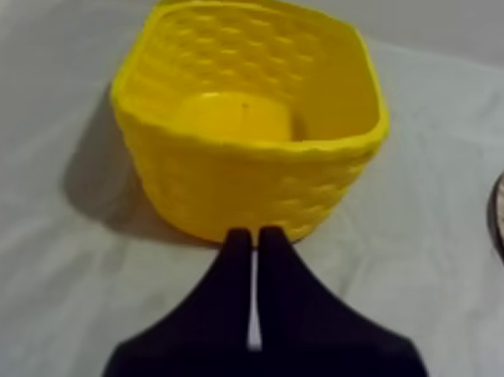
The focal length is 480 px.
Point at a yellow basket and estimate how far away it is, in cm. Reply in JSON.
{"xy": [249, 105], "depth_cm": 50.5}
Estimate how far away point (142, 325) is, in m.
0.296
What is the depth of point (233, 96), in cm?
51.1
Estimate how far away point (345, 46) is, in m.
0.443
